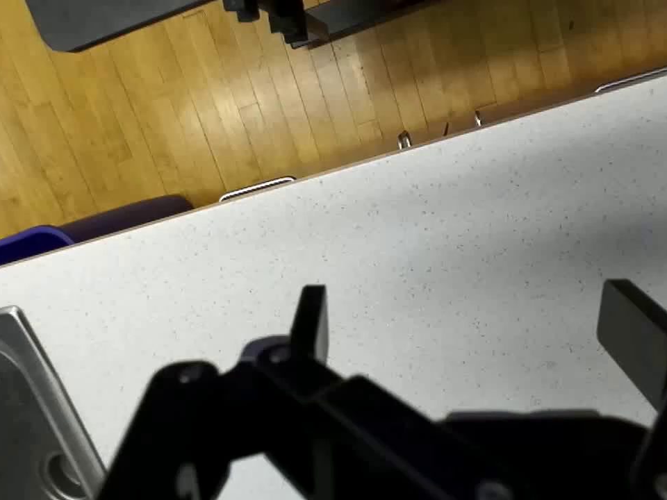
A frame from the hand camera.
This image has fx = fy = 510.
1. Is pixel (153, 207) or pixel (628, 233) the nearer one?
I'd say pixel (628, 233).
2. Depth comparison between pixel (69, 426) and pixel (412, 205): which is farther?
It's pixel (69, 426).
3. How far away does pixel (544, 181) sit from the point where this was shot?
Depth: 42.2 cm.
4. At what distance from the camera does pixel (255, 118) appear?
Pixel (255, 118) sits about 136.1 cm away.
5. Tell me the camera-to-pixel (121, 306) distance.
It's 56.0 cm away.
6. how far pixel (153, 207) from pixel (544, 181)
approx 115.3 cm
